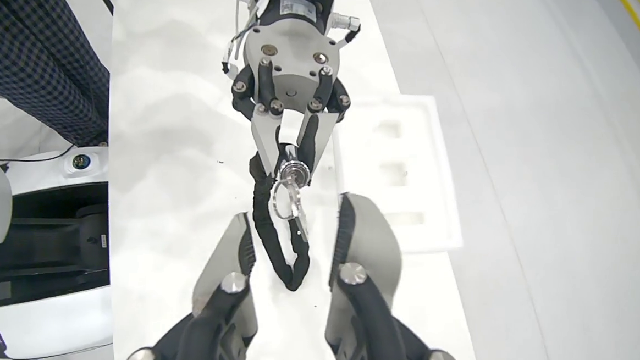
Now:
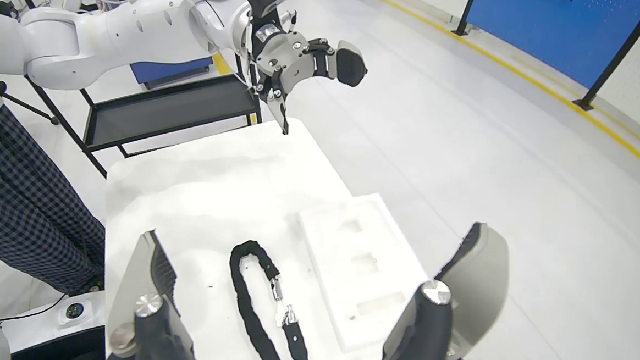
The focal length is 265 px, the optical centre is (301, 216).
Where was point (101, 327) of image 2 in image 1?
[109, 183]
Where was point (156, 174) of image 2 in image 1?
[170, 17]
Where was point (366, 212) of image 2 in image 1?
[410, 118]
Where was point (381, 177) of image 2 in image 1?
[427, 87]
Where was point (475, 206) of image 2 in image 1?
[518, 146]
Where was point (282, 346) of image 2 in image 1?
[285, 238]
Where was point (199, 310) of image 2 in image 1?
[207, 184]
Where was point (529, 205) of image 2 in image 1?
[574, 161]
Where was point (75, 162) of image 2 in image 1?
out of view
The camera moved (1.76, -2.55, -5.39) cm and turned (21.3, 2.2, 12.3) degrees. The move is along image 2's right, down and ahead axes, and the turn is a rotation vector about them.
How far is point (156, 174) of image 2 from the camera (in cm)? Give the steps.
In image 1: (170, 17)
Lens distortion: too large to triangulate
Estimated depth ≈ 71.5 cm
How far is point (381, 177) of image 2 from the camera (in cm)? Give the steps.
In image 1: (427, 87)
Lens distortion: small
Without the rotation = (427, 87) rotated by (-21.3, -2.2, -12.3) degrees = (385, 176)
Parallax in x = 385 - 381 = 4 px, too small to triangulate
Estimated depth ≈ 155.9 cm
